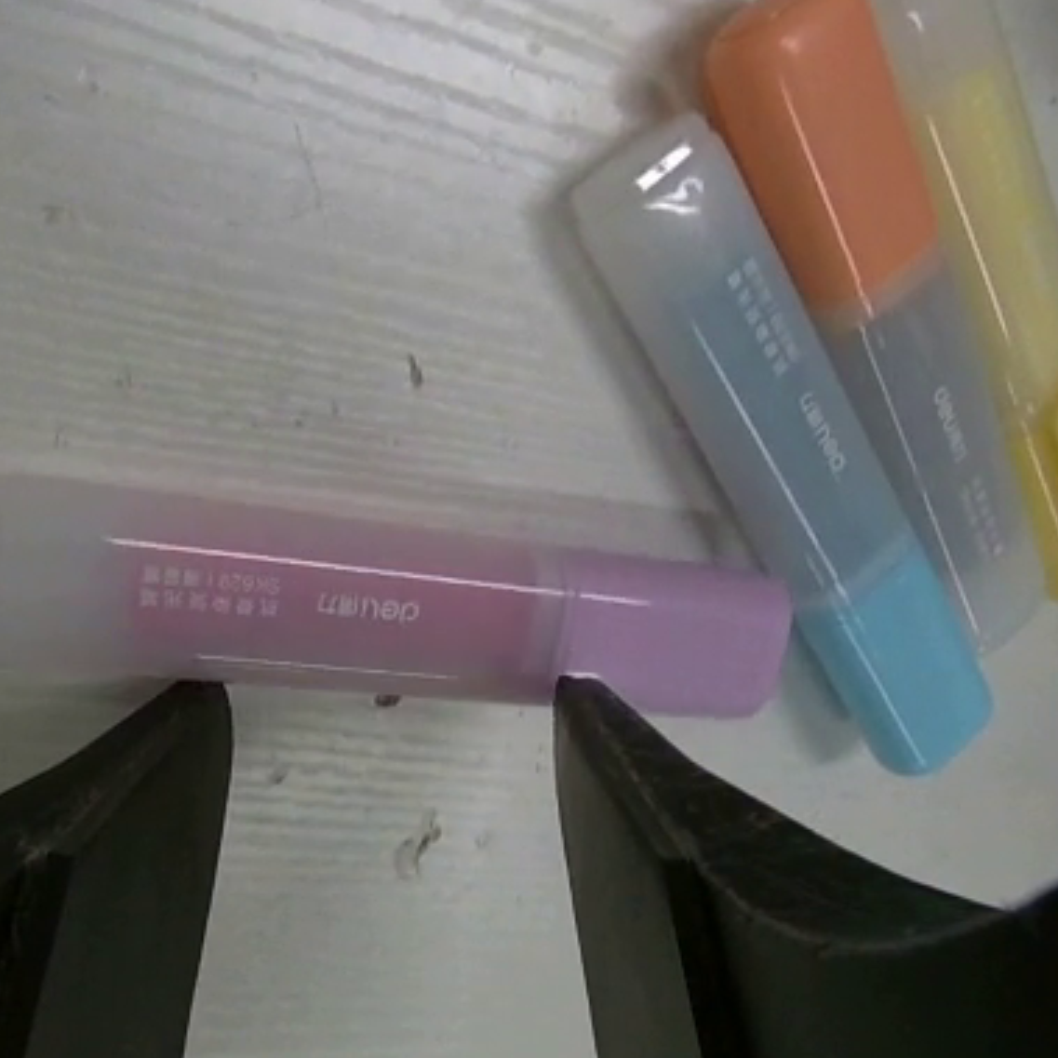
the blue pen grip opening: 0.02 metres
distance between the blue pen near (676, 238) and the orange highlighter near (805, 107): 0.02 metres
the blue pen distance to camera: 0.15 metres
